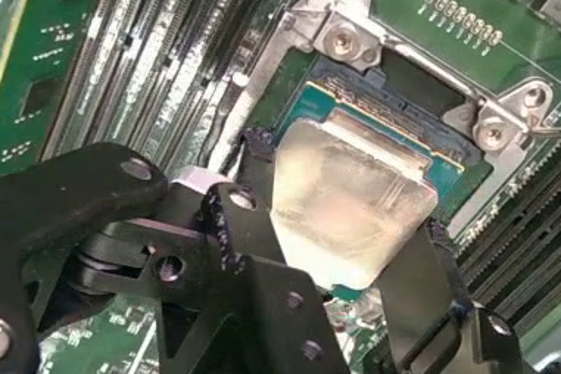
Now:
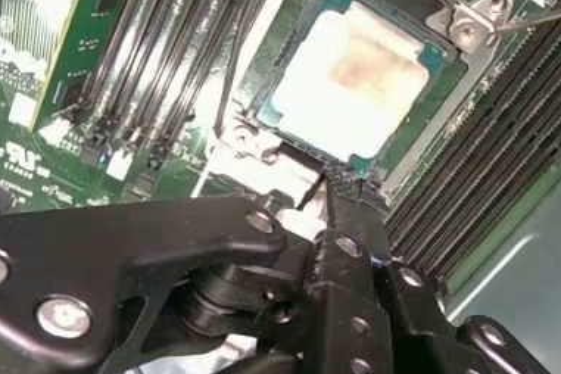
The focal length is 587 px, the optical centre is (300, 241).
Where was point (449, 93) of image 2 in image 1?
[469, 197]
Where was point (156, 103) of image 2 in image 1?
hidden
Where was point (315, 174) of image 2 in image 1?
hidden
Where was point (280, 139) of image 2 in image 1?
hidden
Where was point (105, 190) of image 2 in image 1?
hidden
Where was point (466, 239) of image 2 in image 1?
hidden
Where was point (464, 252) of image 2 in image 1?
hidden
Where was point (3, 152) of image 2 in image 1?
out of view
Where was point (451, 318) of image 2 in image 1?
out of view
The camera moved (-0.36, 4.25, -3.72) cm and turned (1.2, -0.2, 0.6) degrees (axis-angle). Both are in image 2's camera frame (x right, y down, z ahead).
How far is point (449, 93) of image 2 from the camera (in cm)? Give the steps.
Match in image 1: (469, 197)
Lens distortion: small
With the camera's turn undone = (469, 197) rotated by (-1.2, 0.2, -0.6) degrees = (471, 208)
Shift in y = 208 − 93 = 115 px
Pixels from centre = 208 − 241 = -33 px
Depth = (focal length × move down − pixels from centre × move ahead) / shift = (587 × 4.25 − (-33) × (-3.72)) / 115 = (2494.75 − 122.76) / 115 = 2371.99 / 115 = 20.6 cm
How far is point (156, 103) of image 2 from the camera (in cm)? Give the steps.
Match in image 1: hidden, so can't triangulate
Estimated depth ≈ 20.8 cm
